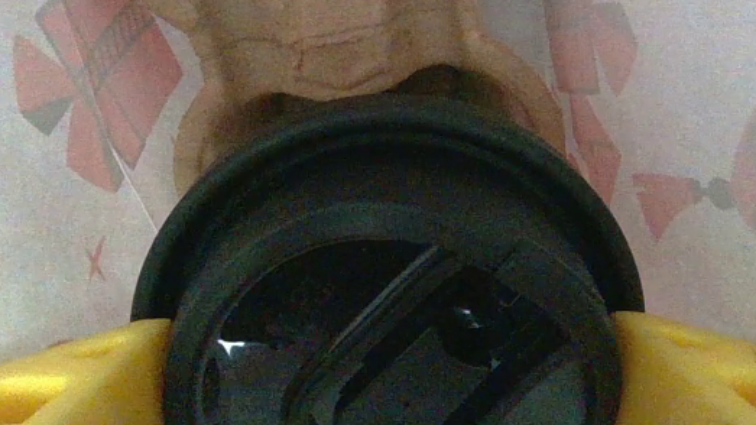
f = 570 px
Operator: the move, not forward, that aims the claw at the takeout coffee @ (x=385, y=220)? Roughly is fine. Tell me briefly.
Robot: About 0.00m to the left and 0.03m up.
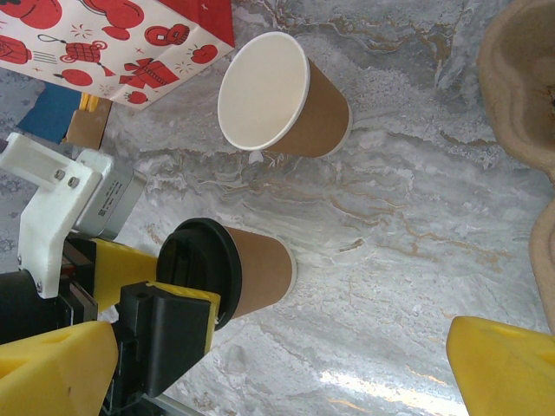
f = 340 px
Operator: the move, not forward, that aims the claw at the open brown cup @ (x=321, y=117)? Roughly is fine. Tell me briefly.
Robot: About 0.03m to the right and 0.03m up.
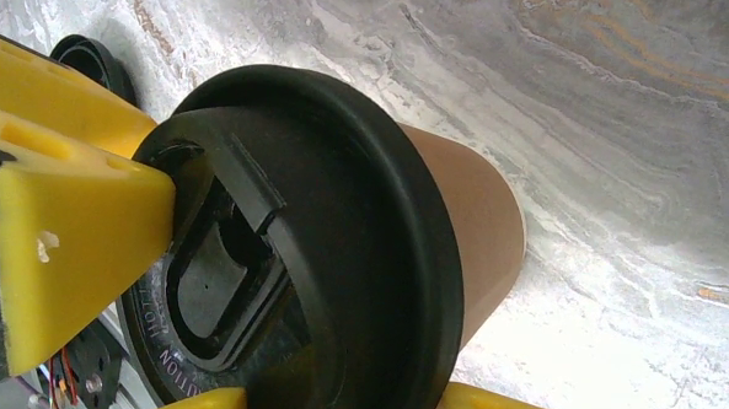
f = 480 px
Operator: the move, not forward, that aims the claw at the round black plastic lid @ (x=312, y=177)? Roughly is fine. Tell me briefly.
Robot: About 0.00m to the left and 0.05m up.
